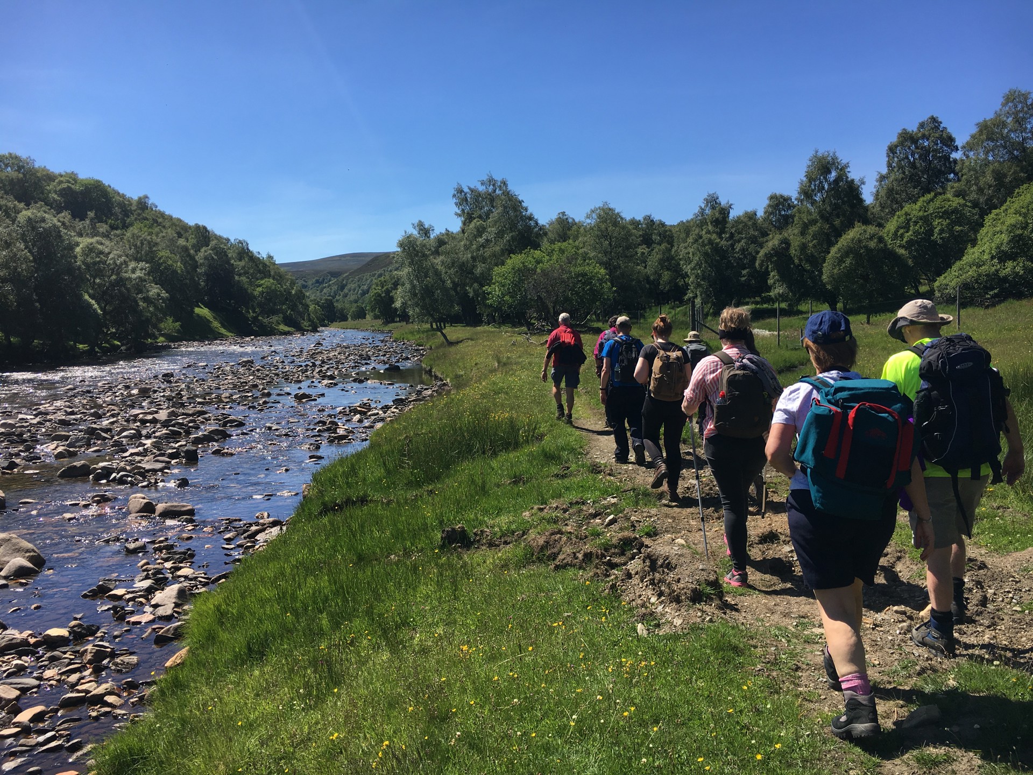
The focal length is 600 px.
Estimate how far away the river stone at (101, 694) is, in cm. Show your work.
Edges: (85, 700), (116, 685)
Actual size ≈ 41.8 cm
Apparent size = sqrt((116 - 85)^2 + (700 - 685)^2) = 34 px
Depth = focal length * actual size / apparent size = 600 * 41.8 / 34 = 737.6 cm
